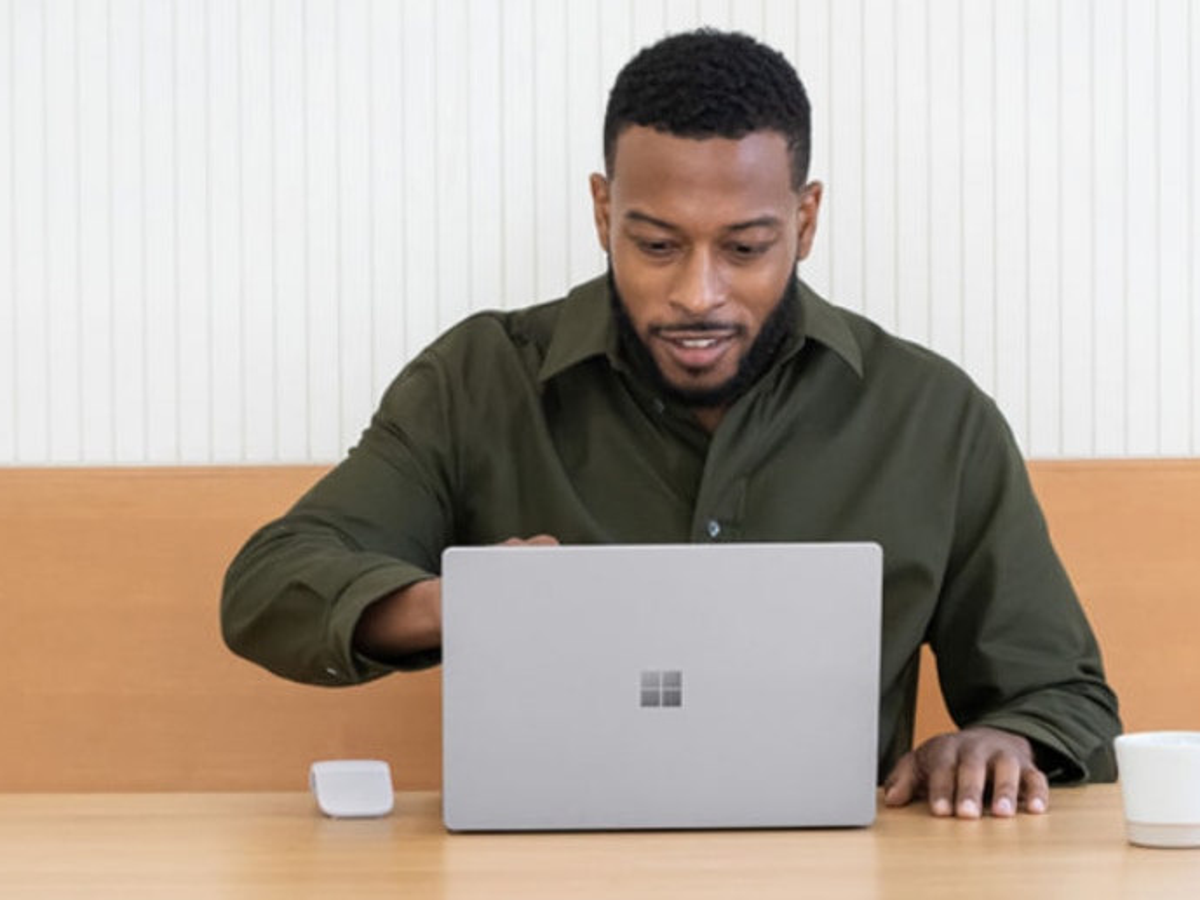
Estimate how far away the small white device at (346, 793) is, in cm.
286.8
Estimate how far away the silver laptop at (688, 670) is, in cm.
268.9
